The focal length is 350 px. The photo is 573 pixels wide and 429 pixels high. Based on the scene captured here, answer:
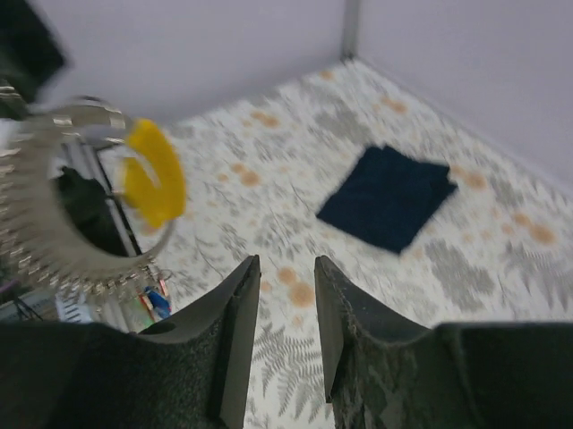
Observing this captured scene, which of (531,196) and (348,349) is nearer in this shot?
(348,349)

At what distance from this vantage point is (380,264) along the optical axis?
22.03 inches

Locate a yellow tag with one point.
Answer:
(154, 174)

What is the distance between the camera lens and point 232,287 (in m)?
0.105

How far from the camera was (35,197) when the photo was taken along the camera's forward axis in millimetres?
152

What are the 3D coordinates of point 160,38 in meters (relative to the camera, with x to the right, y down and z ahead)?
(-0.266, -0.371, 0.716)

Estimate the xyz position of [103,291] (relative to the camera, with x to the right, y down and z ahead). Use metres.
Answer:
(-0.103, 0.041, 0.192)

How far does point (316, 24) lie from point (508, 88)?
48.4cm

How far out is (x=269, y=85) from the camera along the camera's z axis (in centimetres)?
94.3

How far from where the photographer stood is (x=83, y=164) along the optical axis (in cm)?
69.5

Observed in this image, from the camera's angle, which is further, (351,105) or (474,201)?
(351,105)

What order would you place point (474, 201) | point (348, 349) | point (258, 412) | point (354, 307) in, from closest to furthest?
1. point (348, 349)
2. point (354, 307)
3. point (258, 412)
4. point (474, 201)

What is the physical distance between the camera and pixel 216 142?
0.745 metres

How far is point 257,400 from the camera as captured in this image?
1.443 feet

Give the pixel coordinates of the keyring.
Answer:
(54, 191)

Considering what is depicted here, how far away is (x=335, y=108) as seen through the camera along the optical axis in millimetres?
817

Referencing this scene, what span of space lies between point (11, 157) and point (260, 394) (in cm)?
40.2

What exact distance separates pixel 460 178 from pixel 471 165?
0.047 meters

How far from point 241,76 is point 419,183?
1.755ft
